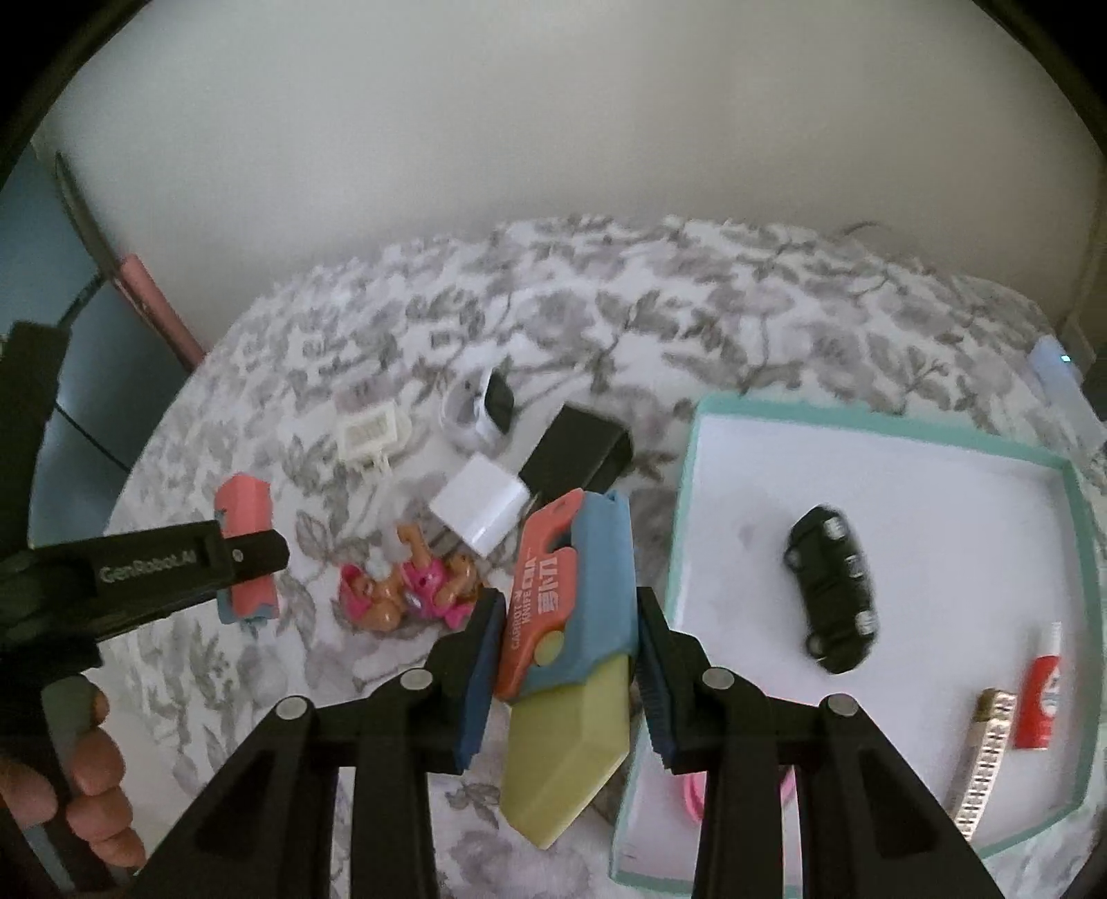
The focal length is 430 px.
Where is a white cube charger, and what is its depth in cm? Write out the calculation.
Position in the image: (481, 516)
Endpoints: (455, 533), (511, 471)
Size in pixels = sqrt((511 - 455)^2 + (533 - 471)^2) = 84 px
Real size ≈ 4.3 cm
Depth = focal length * real size / size in pixels = 430 * 4.3 / 84 = 22.0 cm
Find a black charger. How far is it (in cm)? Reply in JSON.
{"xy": [575, 450], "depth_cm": 22.0}
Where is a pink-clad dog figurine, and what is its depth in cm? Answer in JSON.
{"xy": [409, 585], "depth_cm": 20.4}
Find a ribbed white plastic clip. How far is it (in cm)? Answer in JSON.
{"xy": [367, 433], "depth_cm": 27.2}
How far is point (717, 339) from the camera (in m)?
0.270
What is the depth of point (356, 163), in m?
0.434
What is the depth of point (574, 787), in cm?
7.8
